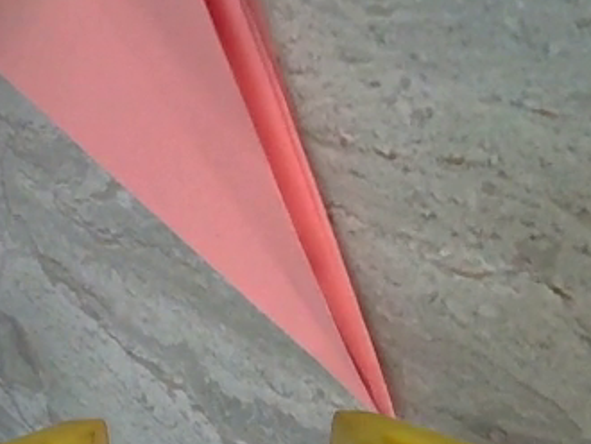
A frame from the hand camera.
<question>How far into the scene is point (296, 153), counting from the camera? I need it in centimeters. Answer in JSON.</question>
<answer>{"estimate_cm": 11.7}</answer>
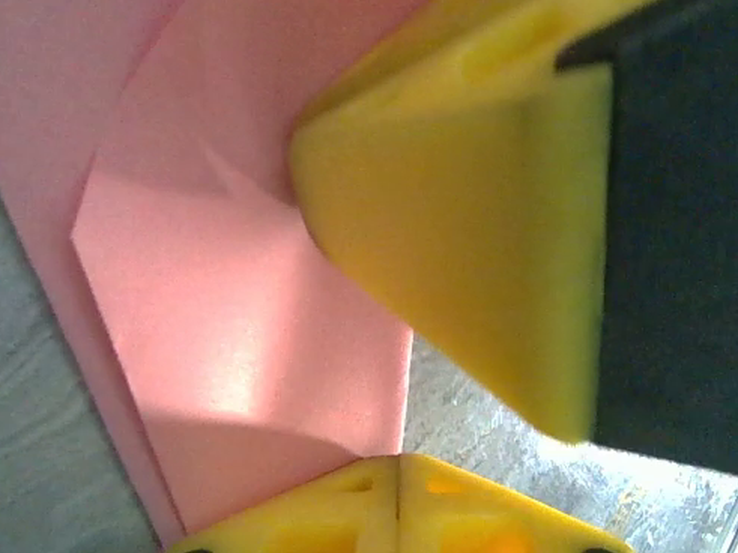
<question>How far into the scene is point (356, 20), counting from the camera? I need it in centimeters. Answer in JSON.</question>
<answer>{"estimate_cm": 7.4}</answer>
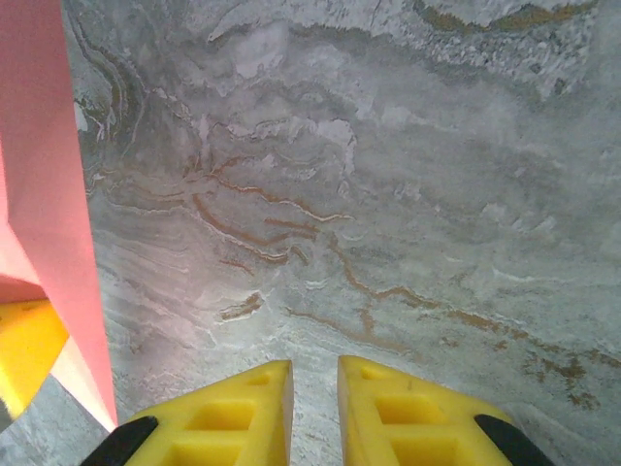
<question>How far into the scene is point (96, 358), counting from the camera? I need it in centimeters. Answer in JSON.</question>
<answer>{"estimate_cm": 15.4}</answer>
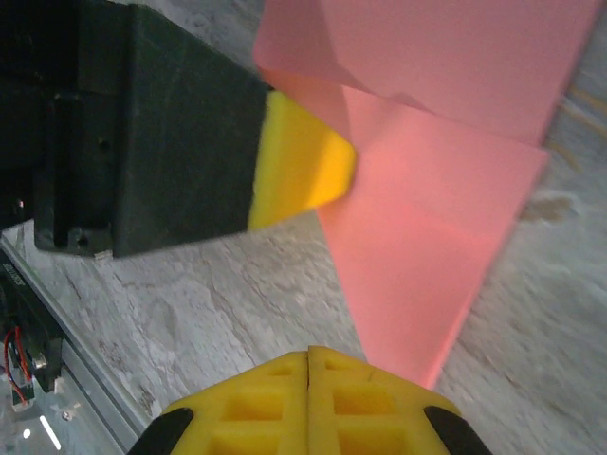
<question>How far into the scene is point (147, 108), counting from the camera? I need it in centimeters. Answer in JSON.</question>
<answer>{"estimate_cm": 8.3}</answer>
